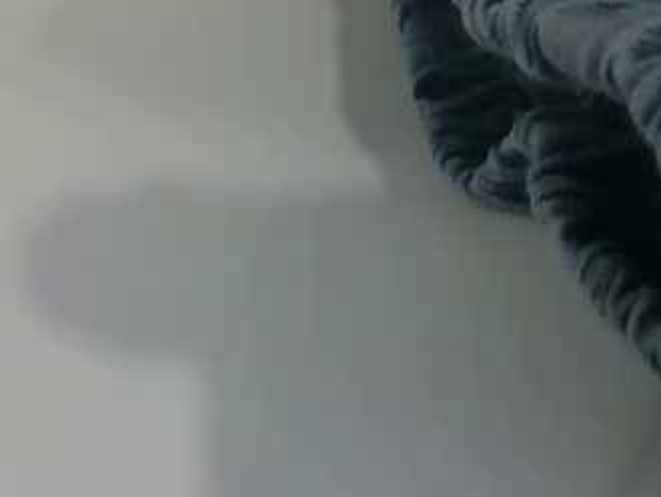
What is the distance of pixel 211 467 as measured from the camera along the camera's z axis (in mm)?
237

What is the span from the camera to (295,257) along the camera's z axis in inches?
9.52

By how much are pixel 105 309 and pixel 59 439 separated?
0.085 ft

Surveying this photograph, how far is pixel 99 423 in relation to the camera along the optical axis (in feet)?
0.776

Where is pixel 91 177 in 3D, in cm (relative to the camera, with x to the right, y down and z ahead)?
(-4.5, -1.3, 24.0)

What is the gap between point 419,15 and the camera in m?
0.240

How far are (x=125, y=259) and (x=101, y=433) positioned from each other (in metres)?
0.034

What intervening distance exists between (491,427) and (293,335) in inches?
1.72

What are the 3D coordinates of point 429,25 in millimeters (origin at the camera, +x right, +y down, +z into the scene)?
(19, -43, 240)

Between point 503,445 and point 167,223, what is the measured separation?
0.260 ft

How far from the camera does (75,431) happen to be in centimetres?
23.6

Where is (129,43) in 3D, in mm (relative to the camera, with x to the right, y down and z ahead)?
(-38, -39, 242)

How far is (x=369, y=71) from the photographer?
0.806 feet

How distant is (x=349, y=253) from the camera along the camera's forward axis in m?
0.243

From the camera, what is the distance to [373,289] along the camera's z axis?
0.795 ft

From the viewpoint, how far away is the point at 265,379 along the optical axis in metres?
0.239

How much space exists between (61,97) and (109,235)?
28 millimetres

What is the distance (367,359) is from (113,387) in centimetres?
4.9
